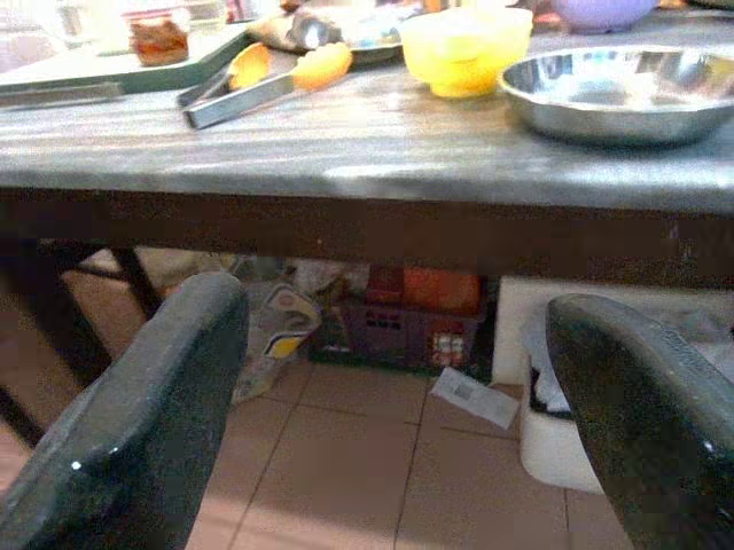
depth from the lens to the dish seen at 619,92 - 33.9 centimetres.
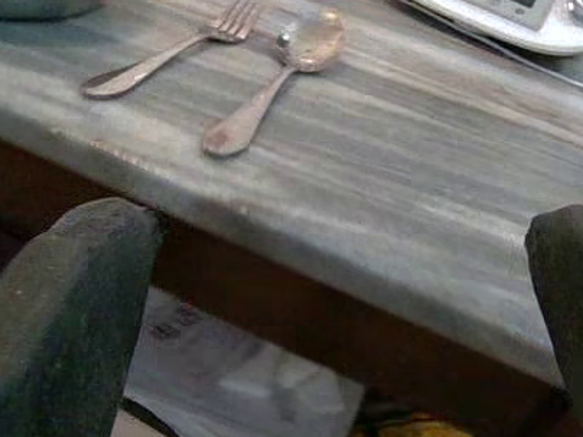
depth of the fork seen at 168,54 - 30.7 centimetres.
